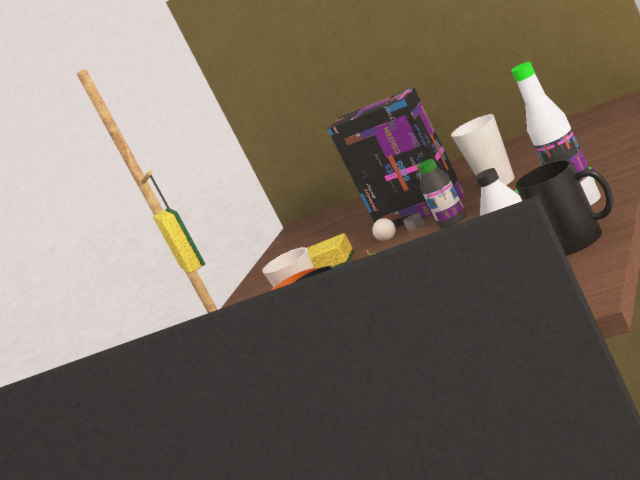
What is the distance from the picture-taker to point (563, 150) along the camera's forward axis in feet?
6.207

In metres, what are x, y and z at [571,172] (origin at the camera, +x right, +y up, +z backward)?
(0.345, 0.093, -1.757)

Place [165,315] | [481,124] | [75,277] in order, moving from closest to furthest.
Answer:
[481,124] → [165,315] → [75,277]

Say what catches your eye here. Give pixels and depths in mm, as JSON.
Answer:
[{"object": "ball", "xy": [384, 229], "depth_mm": 2215}, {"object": "bottle", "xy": [440, 195], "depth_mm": 2126}]

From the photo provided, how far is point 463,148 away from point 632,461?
0.887 metres

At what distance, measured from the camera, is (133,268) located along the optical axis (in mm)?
6184

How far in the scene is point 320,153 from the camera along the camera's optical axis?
8.534 feet

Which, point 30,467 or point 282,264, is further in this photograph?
point 282,264

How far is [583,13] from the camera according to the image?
233.7cm

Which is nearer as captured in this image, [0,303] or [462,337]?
[462,337]

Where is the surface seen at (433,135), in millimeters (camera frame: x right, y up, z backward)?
(198, 182, -2235)

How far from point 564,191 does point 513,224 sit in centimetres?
43.4

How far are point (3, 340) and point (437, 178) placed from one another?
4.348m

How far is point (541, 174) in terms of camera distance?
1.821m

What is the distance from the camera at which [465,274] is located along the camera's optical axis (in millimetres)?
1377

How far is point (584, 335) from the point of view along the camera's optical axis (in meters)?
1.366

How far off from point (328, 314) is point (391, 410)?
0.136 metres

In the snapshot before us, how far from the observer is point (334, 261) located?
7.283ft
